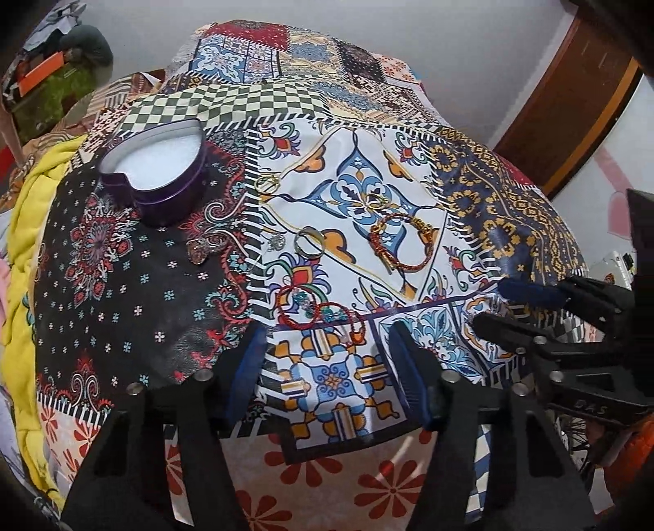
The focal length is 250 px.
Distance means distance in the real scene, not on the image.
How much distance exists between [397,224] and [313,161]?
9.4 centimetres

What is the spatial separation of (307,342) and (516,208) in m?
0.27

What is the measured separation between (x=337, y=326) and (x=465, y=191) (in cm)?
22.9

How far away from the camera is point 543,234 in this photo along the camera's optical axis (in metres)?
0.17

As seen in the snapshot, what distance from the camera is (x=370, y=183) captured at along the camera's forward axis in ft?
0.75

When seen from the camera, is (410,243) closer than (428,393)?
No

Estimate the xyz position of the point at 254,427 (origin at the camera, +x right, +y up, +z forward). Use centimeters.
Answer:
(-3.6, -8.0, 9.9)

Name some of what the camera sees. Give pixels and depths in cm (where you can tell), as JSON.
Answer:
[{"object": "red-and-gold bracelet", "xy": [402, 244]}, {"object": "plain ring", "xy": [310, 241]}, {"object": "yellow blanket", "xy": [28, 244]}, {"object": "patchwork cloth", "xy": [123, 294], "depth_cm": 11.6}, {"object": "purple heart-shaped tin", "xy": [160, 175], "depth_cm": 13.8}]

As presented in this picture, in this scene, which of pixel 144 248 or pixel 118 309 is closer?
pixel 118 309

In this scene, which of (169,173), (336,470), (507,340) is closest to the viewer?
(336,470)

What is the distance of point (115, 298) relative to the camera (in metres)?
0.11

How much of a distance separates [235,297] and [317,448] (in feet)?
0.30

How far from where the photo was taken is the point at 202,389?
6.5cm

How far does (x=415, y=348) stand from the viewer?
9.2 centimetres

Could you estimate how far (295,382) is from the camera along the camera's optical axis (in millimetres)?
115

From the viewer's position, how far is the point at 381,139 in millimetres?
240

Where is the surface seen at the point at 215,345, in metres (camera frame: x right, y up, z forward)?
(-0.057, -0.042, 0.113)

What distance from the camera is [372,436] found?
0.340 ft
